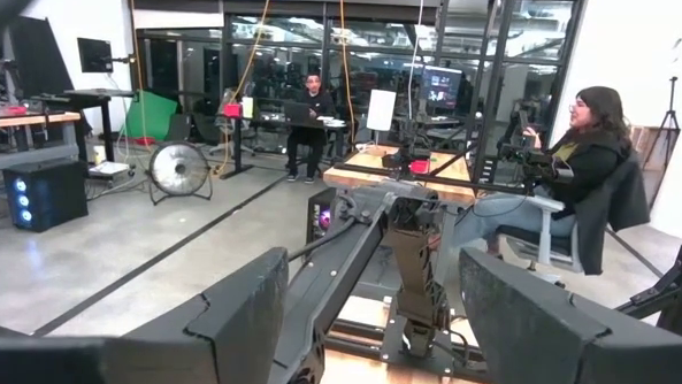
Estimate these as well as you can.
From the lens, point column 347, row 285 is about 32.5 centimeters away.
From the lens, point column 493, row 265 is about 9.1 centimeters away.
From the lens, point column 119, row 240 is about 287.2 centimeters away.
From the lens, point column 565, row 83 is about 407.9 centimeters away.
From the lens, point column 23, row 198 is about 284.3 centimeters away.
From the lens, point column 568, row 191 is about 187.3 centimeters away.
